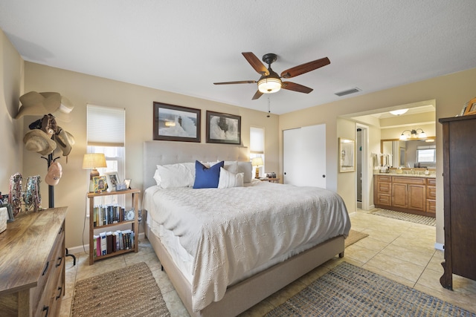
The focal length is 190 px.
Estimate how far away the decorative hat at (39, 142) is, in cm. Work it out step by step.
Edge pixels: (23, 143), (56, 143)
Physical span ≈ 34.5 cm
Apparent span = 56 − 23 = 33 px
Distance from the camera = focal length × physical span / apparent span = 190 × 34.5 / 33 = 198.6 cm
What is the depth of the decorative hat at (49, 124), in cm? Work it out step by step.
Edge pixels: (49, 114), (49, 135)
Physical span ≈ 24.1 cm
Apparent span = 135 − 114 = 21 px
Distance from the camera = focal length × physical span / apparent span = 190 × 24.1 / 21 = 218.0 cm
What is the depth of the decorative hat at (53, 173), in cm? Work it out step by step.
Edge pixels: (58, 162), (50, 185)
Physical span ≈ 27.7 cm
Apparent span = √((58 − 50)² + (185 − 162)²) = 24 px
Distance from the camera = focal length × physical span / apparent span = 190 × 27.7 / 24 = 219.3 cm
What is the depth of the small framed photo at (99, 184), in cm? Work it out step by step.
Edge pixels: (99, 175), (99, 192)
Physical span ≈ 22.9 cm
Apparent span = 192 − 175 = 17 px
Distance from the camera = focal length × physical span / apparent span = 190 × 22.9 / 17 = 255.9 cm
